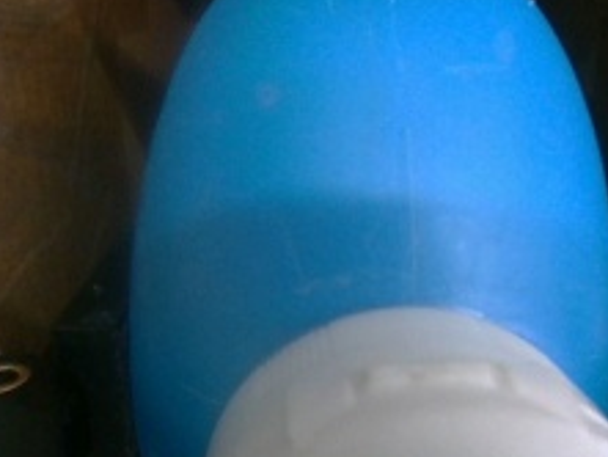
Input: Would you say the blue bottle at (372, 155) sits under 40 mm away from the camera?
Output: No.
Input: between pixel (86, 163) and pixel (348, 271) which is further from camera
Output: pixel (86, 163)
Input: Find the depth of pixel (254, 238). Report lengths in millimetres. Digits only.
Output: 72
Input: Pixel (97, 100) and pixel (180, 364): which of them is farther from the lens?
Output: pixel (97, 100)
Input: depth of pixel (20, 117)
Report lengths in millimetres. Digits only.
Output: 79
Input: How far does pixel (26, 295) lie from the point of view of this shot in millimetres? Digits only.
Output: 70
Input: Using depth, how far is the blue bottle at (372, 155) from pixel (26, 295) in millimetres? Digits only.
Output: 44
